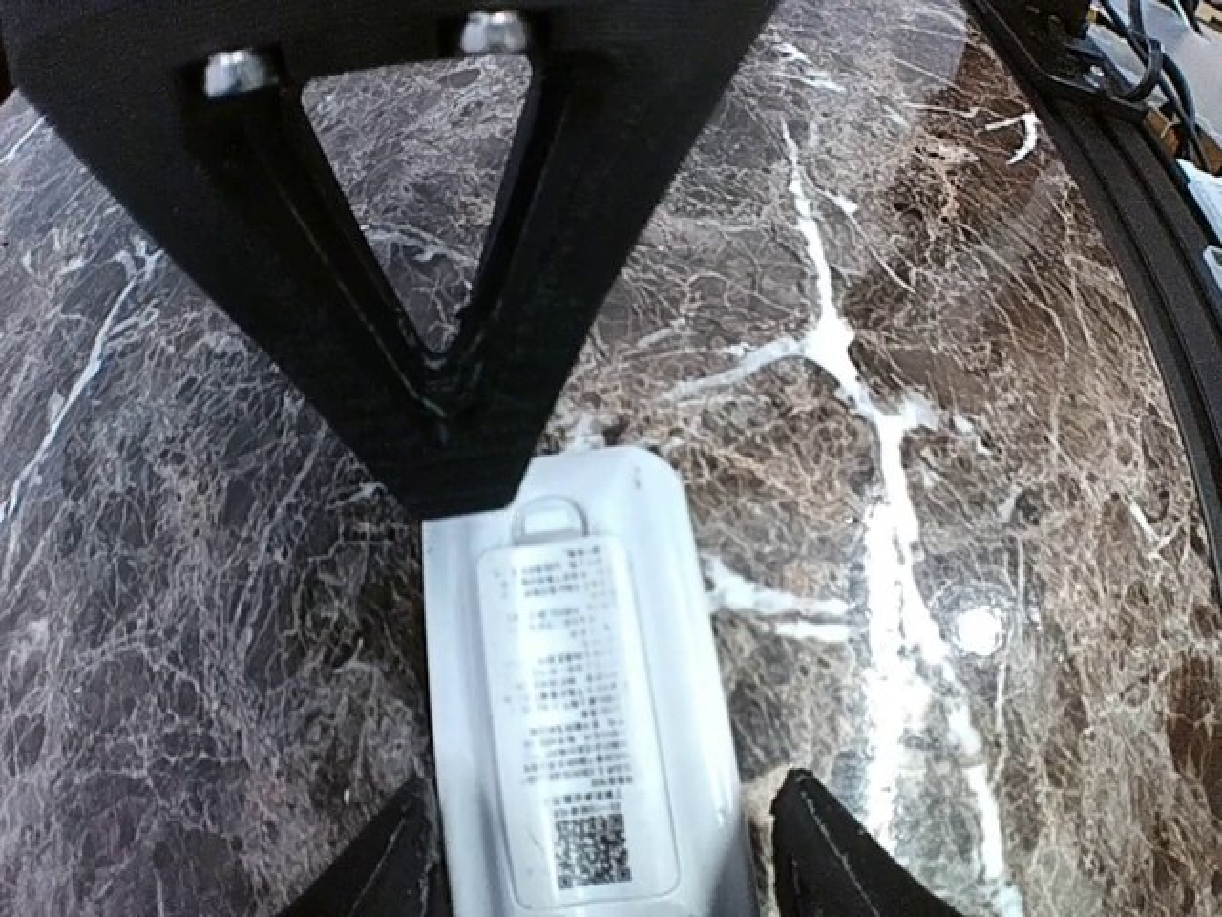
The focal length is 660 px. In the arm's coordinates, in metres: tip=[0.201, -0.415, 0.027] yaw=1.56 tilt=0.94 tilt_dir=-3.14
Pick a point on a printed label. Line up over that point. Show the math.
Printed label: at (558, 696)
Going straight down, the gripper lands at: (610, 808)
Offset right in the image ≈ -0.007 m
Offset up in the image ≈ 0.017 m
Image right, in the arm's axes = (cos(yaw), sin(yaw)) = (cos(1.56), sin(1.56)) = (0.011, 1.000)
Image up, in the arm's axes = (-sin(yaw), cos(yaw)) = (-1.000, 0.011)
Move = offset right * image right + offset up * image up = -0.007 * (0.011, 1.000) + 0.017 * (-1.000, 0.011) = (-0.017, -0.007) m
Target = tip + move = (0.201, -0.415) + (-0.017, -0.007) = (0.184, -0.422) m
Distance to move = sqrt((-0.017)^2 + (-0.007)^2) = 0.018 m
Lined up to begin with (within 0.02 m)? 0.018 < 0.02, so yes
